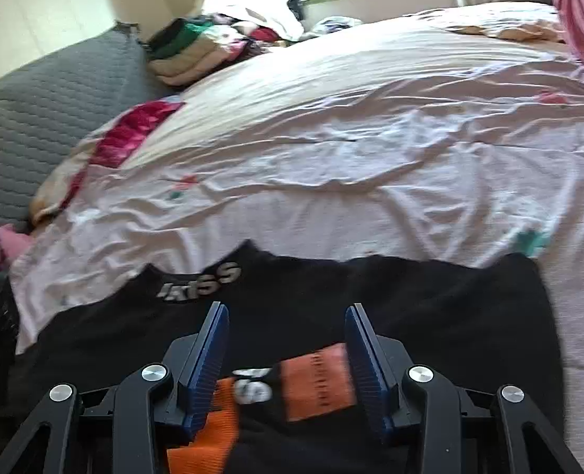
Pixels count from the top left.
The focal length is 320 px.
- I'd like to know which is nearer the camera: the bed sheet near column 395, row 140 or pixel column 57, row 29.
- The bed sheet near column 395, row 140
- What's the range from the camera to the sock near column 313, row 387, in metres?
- 0.176 m
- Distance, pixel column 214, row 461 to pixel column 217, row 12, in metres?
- 2.276 m
